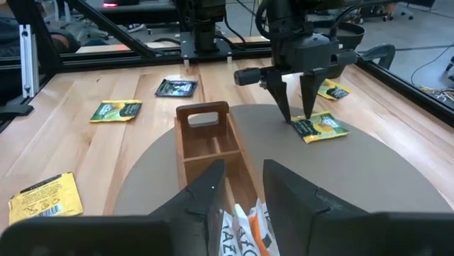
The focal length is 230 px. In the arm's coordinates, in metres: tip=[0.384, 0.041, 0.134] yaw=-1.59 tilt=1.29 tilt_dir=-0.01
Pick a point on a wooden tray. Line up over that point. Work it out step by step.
Wooden tray: pixel (208, 141)
Where the gripper would land: below the image
Error right in the image: about -0.038 m
Error up in the image: about 0.184 m
Image right, in the arm's axes = (cos(yaw), sin(yaw)) = (cos(-1.59), sin(-1.59)) = (-0.019, -1.000)
Image up, in the arm's axes = (-sin(yaw), cos(yaw)) = (1.000, -0.019)
Move = error right * image right + error up * image up = -0.038 * (-0.019, -1.000) + 0.184 * (1.000, -0.019) = (0.185, 0.035) m
Goal = tip + move = (0.384, 0.041) + (0.185, 0.035) = (0.569, 0.076) m
Length of the move = sqrt(0.185^2 + 0.035^2) = 0.188 m
Lined up already (within 0.02 m)? 0.188 >= 0.02, so no
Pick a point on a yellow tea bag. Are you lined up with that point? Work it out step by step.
Yellow tea bag: pixel (320, 128)
Where the gripper would land: below the image
Error right in the image: about 0.139 m
Error up in the image: about 0.221 m
Image right, in the arm's axes = (cos(yaw), sin(yaw)) = (cos(-1.59), sin(-1.59)) = (-0.019, -1.000)
Image up, in the arm's axes = (-sin(yaw), cos(yaw)) = (1.000, -0.019)
Move = error right * image right + error up * image up = 0.139 * (-0.019, -1.000) + 0.221 * (1.000, -0.019) = (0.218, -0.143) m
Goal = tip + move = (0.384, 0.041) + (0.218, -0.143) = (0.602, -0.102) m
Length of the move = sqrt(0.218^2 + (-0.143)^2) = 0.261 m
Lined up (within 0.02 m)? 0.261 >= 0.02, so no
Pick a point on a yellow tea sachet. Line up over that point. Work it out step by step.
Yellow tea sachet: pixel (115, 110)
Where the gripper would land: below the image
Error right in the image: about -0.207 m
Error up in the image: about 0.269 m
Image right, in the arm's axes = (cos(yaw), sin(yaw)) = (cos(-1.59), sin(-1.59)) = (-0.019, -1.000)
Image up, in the arm's axes = (-sin(yaw), cos(yaw)) = (1.000, -0.019)
Move = error right * image right + error up * image up = -0.207 * (-0.019, -1.000) + 0.269 * (1.000, -0.019) = (0.273, 0.202) m
Goal = tip + move = (0.384, 0.041) + (0.273, 0.202) = (0.657, 0.243) m
Length of the move = sqrt(0.273^2 + 0.202^2) = 0.340 m
Lined up already (within 0.02 m)? 0.340 >= 0.02, so no
